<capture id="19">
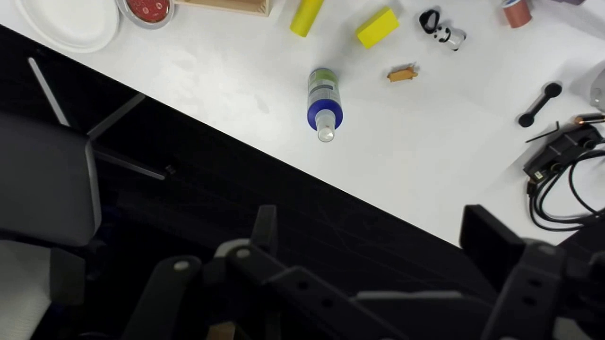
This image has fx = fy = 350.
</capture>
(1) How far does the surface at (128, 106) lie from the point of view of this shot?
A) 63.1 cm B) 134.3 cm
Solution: B) 134.3 cm
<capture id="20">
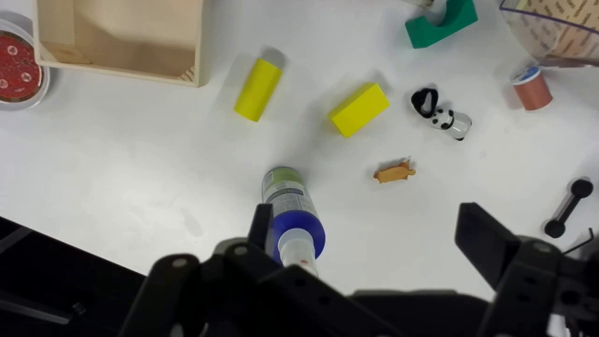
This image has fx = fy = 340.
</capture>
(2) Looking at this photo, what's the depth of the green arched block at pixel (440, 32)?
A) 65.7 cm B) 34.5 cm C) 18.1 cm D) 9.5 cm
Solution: B) 34.5 cm
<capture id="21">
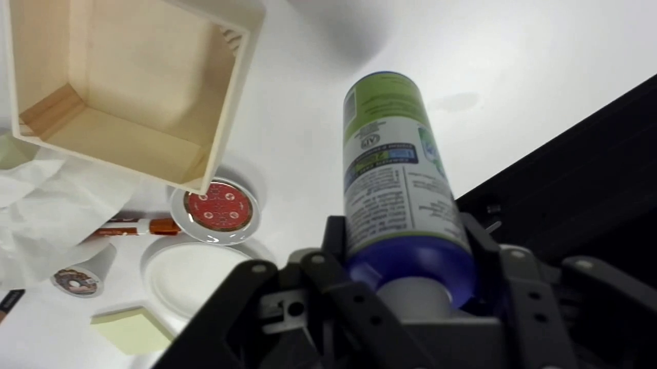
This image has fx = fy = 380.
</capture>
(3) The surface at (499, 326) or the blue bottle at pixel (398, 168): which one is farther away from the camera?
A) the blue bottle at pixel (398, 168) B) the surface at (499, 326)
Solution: A) the blue bottle at pixel (398, 168)
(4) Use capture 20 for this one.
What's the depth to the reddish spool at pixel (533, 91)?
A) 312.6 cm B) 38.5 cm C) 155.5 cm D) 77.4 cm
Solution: B) 38.5 cm
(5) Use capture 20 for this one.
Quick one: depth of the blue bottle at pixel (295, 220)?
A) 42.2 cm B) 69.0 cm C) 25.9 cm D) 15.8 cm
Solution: C) 25.9 cm
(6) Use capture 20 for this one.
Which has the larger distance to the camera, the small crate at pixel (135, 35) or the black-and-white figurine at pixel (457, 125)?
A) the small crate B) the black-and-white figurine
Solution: B) the black-and-white figurine
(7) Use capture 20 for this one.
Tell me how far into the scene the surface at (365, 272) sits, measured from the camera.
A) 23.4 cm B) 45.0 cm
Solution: B) 45.0 cm
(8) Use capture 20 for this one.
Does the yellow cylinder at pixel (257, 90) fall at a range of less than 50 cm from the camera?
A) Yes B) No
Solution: A) Yes
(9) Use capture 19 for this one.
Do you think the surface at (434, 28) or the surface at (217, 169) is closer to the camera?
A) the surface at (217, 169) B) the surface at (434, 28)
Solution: B) the surface at (434, 28)
